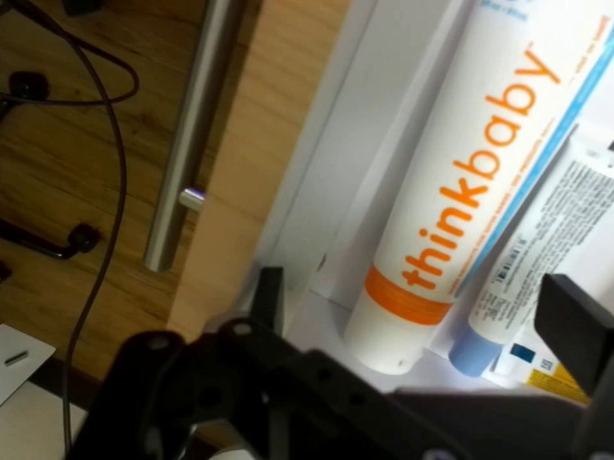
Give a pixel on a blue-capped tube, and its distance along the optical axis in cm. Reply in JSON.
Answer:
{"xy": [546, 250], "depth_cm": 17.8}

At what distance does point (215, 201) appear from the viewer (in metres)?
0.122

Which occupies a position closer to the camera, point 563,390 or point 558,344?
point 558,344

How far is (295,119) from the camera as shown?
0.106 meters

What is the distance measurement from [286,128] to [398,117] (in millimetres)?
87

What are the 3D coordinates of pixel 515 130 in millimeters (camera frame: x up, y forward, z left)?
(33, 153, -69)

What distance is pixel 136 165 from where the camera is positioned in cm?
109.7

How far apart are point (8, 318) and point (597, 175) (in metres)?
1.668

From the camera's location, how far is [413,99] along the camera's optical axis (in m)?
0.177

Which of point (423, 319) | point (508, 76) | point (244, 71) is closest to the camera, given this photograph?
point (244, 71)

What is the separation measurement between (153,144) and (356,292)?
942mm

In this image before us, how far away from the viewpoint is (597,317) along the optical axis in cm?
12.3

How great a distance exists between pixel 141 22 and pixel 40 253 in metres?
0.711

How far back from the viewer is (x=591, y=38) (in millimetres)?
142

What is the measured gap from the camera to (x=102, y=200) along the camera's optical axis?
1167 millimetres

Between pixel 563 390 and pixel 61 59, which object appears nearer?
pixel 563 390

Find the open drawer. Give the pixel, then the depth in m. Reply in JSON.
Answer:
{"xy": [277, 115], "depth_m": 0.107}

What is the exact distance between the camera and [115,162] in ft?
3.634

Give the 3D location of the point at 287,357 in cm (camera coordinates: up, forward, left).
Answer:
(-2.7, 9.8, 0.4)
